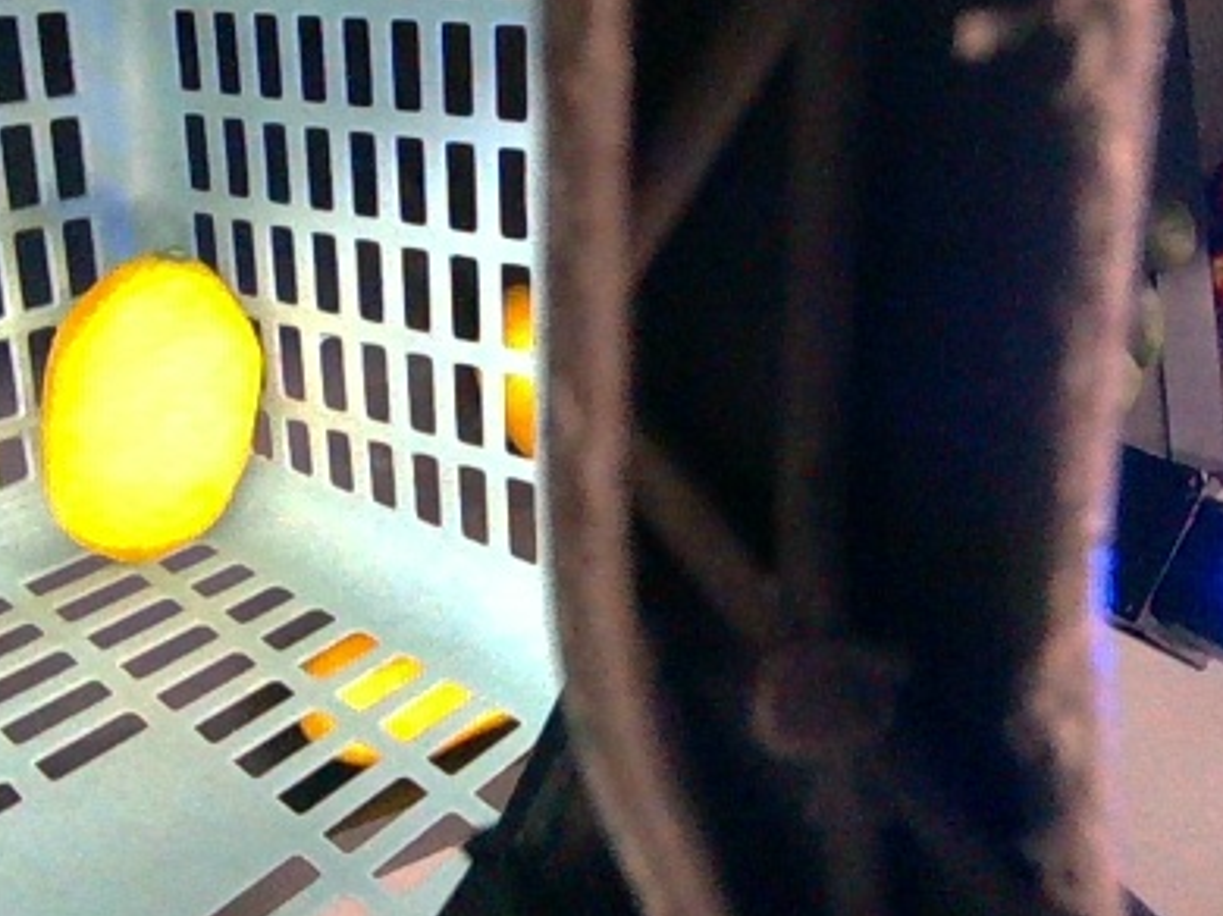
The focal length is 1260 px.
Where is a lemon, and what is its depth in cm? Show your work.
Position in the image: (158, 362)
Opposite edges: (127, 560), (170, 259)
Size in the image = √((170 - 127)² + (560 - 259)²) = 304 px
True size ≈ 7.9 cm
Depth = focal length × true size / size in the image = 1260 × 7.9 / 304 = 32.7 cm
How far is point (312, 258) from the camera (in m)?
0.315
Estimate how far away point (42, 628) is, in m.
0.308
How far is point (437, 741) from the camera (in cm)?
27.1
